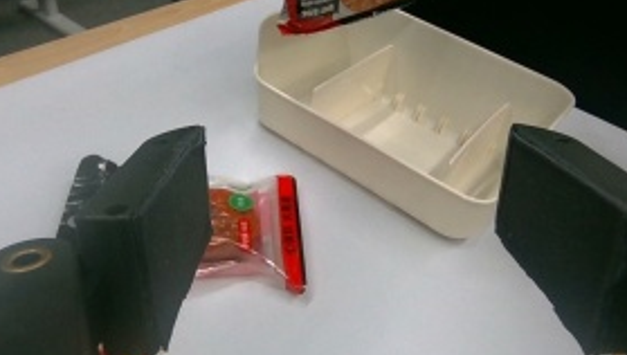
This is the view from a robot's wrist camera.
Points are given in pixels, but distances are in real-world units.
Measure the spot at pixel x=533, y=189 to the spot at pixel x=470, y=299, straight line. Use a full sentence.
The segment joining the spot at pixel x=533, y=189 and the spot at pixel x=470, y=299 has a length of 10.2 inches.
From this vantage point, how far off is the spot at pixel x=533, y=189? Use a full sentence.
From the viewpoint of this photo, the spot at pixel x=533, y=189 is 3.7 inches away.
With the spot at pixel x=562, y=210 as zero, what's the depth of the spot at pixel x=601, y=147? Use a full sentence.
The range offset of the spot at pixel x=601, y=147 beyond the spot at pixel x=562, y=210 is 16.6 inches.
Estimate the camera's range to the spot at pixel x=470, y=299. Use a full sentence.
The camera depth at the spot at pixel x=470, y=299 is 13.0 inches.
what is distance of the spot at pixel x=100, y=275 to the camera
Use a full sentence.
Relative to the camera, the spot at pixel x=100, y=275 sits at a depth of 2.9 inches.
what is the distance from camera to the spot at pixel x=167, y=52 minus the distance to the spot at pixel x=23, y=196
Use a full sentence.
The front-to-back separation from the spot at pixel x=23, y=196 back to the spot at pixel x=167, y=52 is 6.9 inches.
